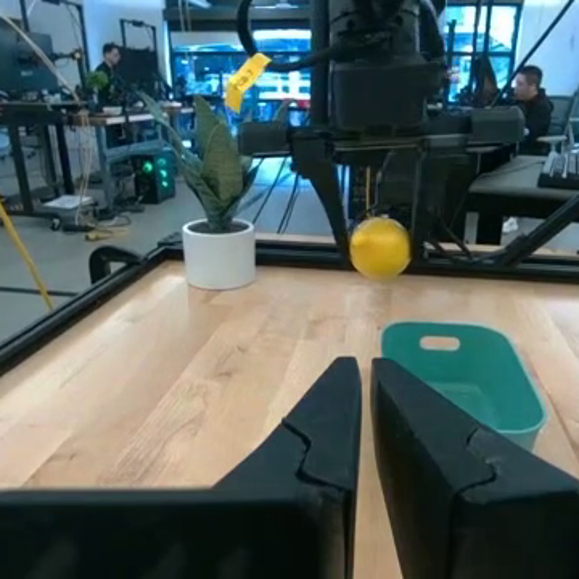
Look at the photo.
To fit around the yellow lemon, the fingers should spread 0.039 meters.
Of the potted plant at (217, 171) and the yellow lemon, the one in front from the camera's view is the yellow lemon.
